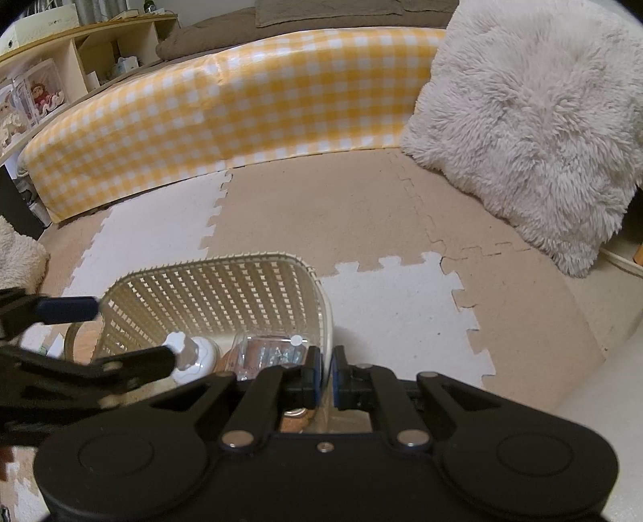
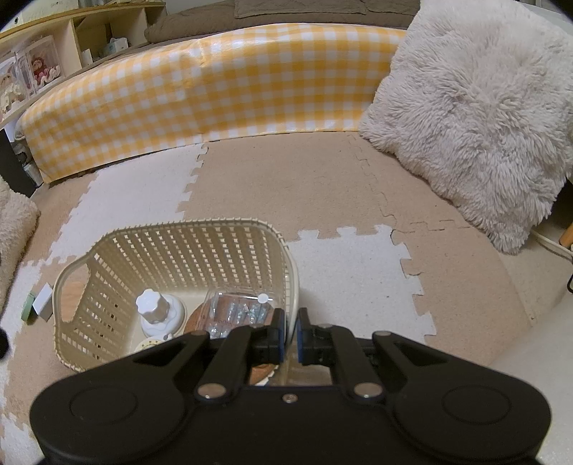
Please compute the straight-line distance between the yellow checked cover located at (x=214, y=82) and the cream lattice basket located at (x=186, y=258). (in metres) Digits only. 0.35
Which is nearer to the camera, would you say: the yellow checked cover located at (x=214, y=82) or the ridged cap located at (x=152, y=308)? ridged cap
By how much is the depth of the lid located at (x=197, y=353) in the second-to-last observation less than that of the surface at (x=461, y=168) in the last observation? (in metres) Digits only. 0.06
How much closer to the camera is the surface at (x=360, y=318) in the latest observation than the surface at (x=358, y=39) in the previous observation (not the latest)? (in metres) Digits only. 0.09
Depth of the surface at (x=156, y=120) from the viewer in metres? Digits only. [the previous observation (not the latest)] 0.40
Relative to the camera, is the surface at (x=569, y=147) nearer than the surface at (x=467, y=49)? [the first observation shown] yes
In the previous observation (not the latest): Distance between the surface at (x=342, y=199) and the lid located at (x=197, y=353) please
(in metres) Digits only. 0.28
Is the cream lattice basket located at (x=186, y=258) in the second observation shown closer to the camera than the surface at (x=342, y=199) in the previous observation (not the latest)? yes
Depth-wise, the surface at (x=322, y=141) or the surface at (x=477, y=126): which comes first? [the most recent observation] surface at (x=477, y=126)
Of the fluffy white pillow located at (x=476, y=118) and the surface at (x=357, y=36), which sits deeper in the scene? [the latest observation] surface at (x=357, y=36)
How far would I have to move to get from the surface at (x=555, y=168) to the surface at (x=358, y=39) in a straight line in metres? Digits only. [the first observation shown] 0.33
